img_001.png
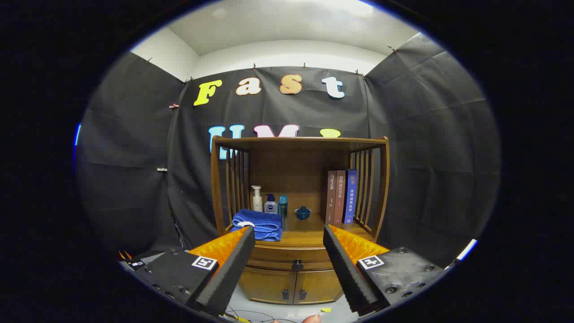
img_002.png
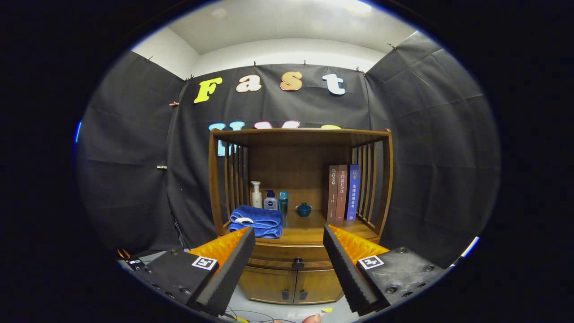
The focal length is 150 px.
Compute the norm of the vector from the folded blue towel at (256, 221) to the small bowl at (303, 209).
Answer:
Around 9.5in.
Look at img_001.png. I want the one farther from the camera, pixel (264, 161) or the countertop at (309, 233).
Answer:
Pixel (264, 161) is farther.
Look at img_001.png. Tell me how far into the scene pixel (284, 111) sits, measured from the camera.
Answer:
I'd say 43.8in.
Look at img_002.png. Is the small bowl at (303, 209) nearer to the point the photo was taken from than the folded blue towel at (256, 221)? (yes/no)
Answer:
no
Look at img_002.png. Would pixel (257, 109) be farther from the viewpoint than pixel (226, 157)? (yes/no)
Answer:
yes
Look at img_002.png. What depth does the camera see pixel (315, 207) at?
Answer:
That's 28.6in.
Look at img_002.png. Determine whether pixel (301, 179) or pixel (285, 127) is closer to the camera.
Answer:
Pixel (301, 179), I think.
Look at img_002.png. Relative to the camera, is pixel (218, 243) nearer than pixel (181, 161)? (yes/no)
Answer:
yes
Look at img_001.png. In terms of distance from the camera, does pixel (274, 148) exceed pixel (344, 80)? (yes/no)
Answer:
no
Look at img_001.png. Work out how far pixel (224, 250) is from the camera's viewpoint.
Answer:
It's 3.4in away.
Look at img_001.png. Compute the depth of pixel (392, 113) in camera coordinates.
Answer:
Around 34.7in.
